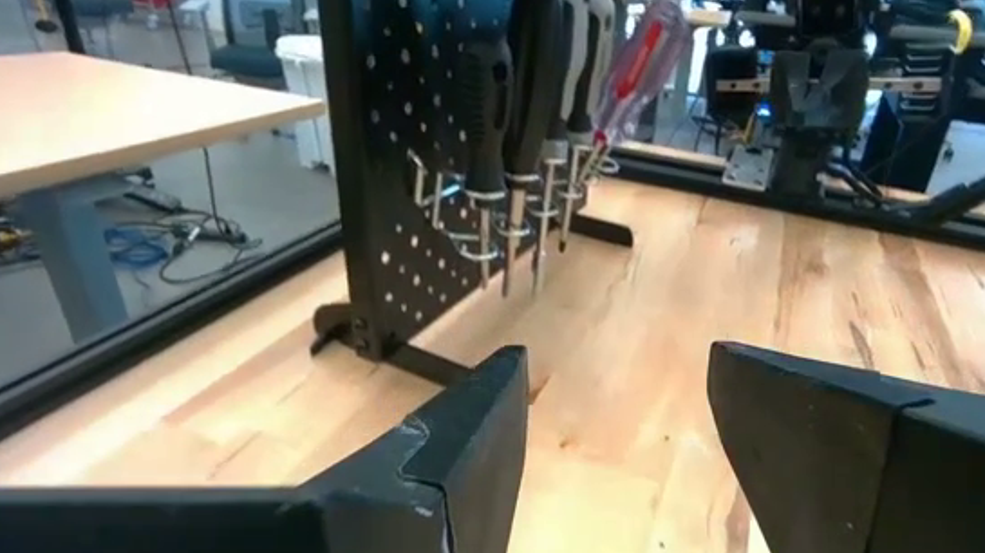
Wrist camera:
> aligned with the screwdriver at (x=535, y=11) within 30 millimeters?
no
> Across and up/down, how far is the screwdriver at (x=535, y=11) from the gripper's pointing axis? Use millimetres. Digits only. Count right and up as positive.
(-27, 79)
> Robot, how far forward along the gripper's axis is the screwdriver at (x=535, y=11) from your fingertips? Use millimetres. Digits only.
223
